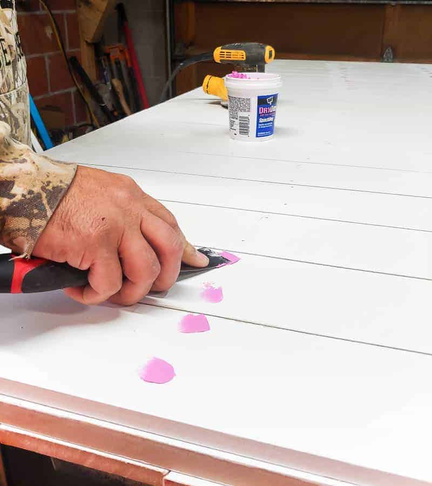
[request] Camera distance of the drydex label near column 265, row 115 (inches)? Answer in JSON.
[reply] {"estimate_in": 44.3}
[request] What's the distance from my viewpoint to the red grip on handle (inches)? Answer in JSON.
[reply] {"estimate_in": 27.2}
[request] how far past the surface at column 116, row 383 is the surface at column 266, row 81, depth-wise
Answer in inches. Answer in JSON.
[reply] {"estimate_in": 15.8}
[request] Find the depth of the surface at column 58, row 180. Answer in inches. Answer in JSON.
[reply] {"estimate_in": 28.1}
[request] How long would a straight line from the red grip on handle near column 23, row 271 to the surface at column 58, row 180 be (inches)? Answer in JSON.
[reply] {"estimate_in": 3.6}
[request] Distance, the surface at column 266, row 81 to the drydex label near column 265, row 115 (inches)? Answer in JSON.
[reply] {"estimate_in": 2.6}
